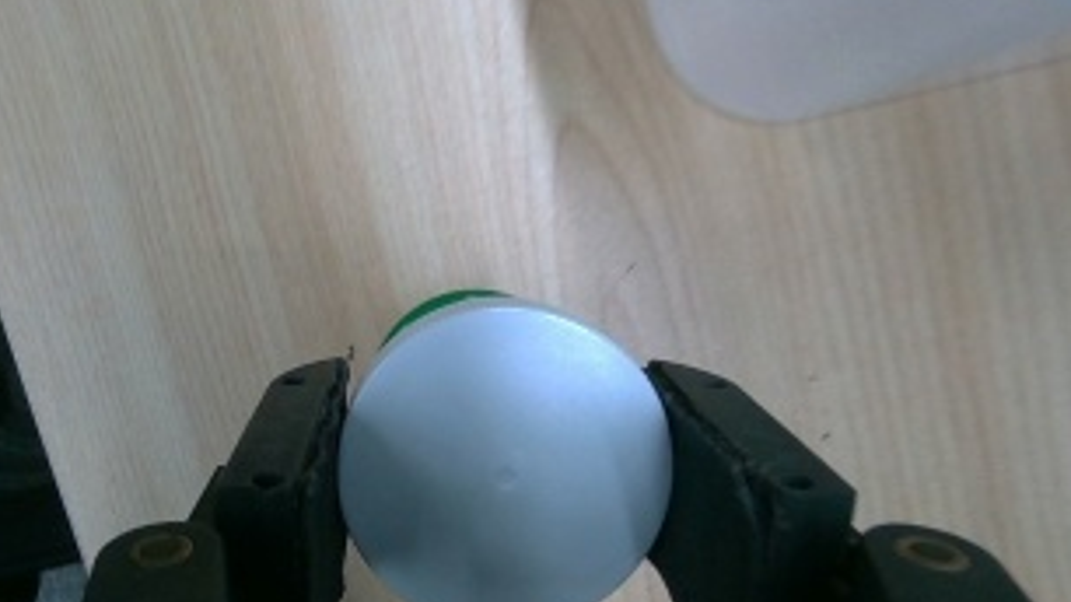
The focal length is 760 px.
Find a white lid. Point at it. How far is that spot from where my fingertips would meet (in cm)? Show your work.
Where the fingertips would meet: pixel (489, 414), depth: about 11.2 cm
White lid: pixel (505, 453), depth: about 8.7 cm
Ahead = object depth - fingertip depth = 8.7 - 11.2 = -2.5 cm
Right of the fingertips: about 0.0 cm
Down from the fingertips: about 0.3 cm
Distance = sqrt(ahead^2 + right^2 + down^2) = sqrt((-2.5)^2 + 0.0^2 + 0.3^2) = 2.5 cm
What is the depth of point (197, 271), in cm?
16.9
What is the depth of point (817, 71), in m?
0.17
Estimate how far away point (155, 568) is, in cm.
6.6
